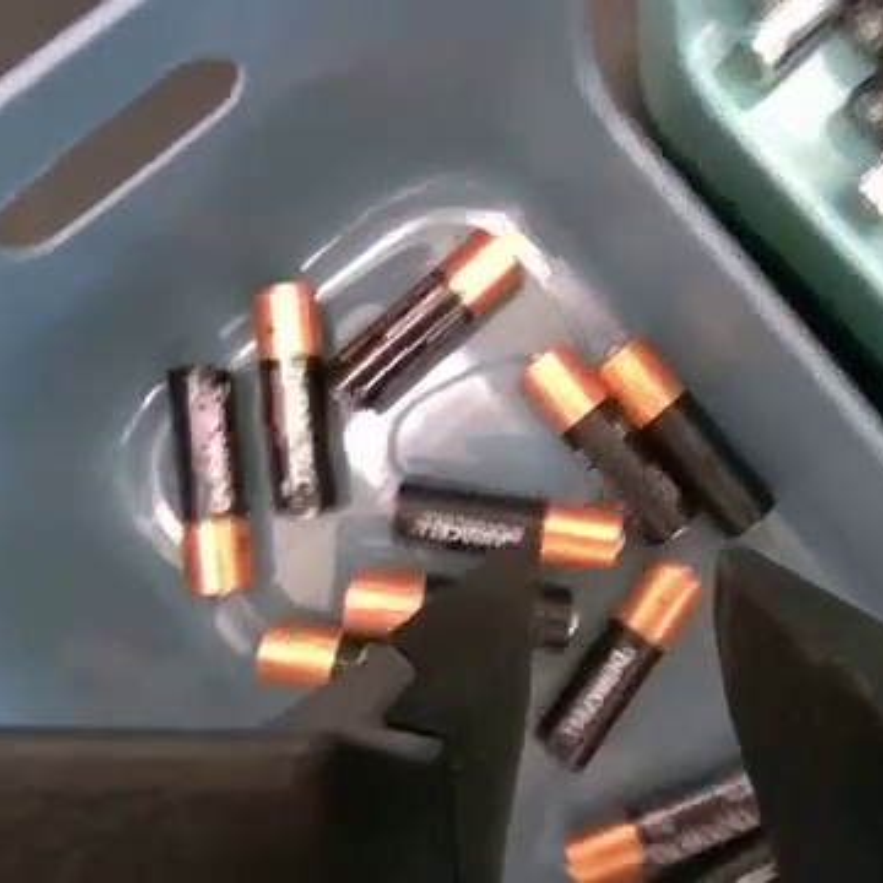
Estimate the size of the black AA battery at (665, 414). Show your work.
Real size: about 4.8 cm
Edge pixels: (614, 351), (754, 524)
Size in the image = sqrt((754 - 614)^2 + (524 - 351)^2) = 223 px
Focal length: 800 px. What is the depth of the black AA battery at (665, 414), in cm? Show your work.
Depth = focal length * real size / size in the image = 800 * 4.8 / 223 = 17.2 cm
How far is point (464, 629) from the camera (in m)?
0.078
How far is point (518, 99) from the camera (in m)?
0.146
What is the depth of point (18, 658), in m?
0.135
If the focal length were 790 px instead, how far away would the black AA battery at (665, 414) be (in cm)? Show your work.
Depth = focal length * real size / size in the image = 790 * 4.8 / 223 = 17.0 cm
